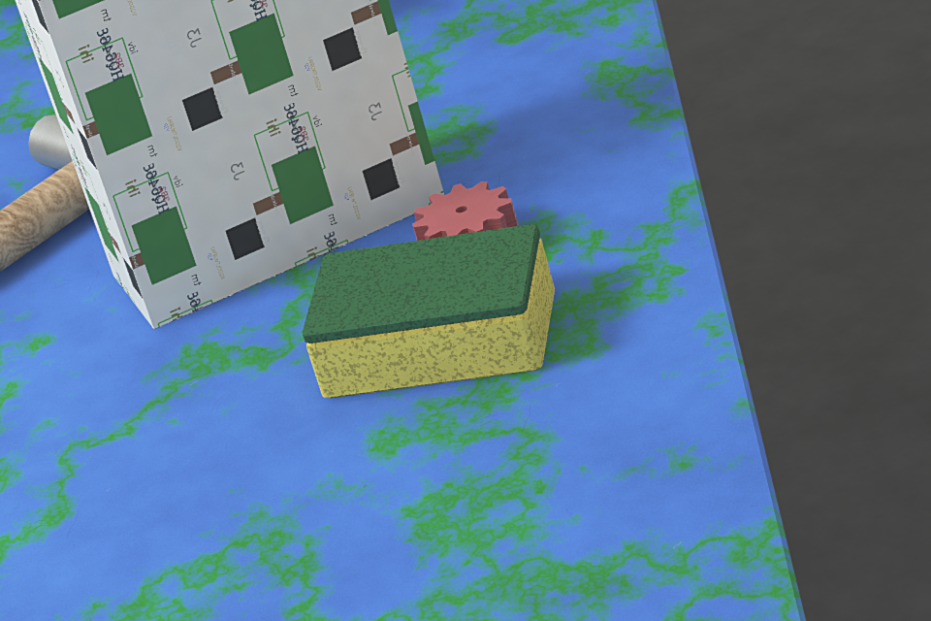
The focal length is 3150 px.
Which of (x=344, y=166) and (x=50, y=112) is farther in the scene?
(x=50, y=112)

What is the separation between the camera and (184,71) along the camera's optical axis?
1434 mm

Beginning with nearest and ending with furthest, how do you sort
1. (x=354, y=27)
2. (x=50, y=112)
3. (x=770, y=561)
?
(x=770, y=561) < (x=354, y=27) < (x=50, y=112)

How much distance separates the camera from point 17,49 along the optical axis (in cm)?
177.7

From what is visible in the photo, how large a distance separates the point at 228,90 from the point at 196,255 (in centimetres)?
8.2

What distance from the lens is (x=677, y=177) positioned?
1.486 m

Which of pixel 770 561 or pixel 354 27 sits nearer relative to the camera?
pixel 770 561

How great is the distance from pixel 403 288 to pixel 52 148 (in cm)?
30.5

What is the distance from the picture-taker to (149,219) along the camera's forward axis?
145.9 cm

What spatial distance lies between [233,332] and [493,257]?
0.144 m

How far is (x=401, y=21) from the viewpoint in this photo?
1690 millimetres

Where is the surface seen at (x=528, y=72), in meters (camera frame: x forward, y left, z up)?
(1.608, -0.032, 0.121)

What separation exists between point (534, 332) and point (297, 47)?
0.617ft

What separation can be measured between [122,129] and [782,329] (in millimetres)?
1355

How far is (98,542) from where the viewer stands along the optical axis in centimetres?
134.8

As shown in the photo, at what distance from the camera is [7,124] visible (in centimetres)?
170.1

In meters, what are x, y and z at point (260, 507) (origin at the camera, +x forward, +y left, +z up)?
(1.341, 0.087, -0.084)

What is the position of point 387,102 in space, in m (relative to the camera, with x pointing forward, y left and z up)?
(1.484, 0.037, 0.098)

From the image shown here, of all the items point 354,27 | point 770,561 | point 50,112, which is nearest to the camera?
point 770,561

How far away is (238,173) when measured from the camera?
146.7 cm

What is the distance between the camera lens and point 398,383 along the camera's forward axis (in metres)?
1.388

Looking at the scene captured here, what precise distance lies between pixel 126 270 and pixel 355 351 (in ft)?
0.518

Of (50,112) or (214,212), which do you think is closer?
(214,212)
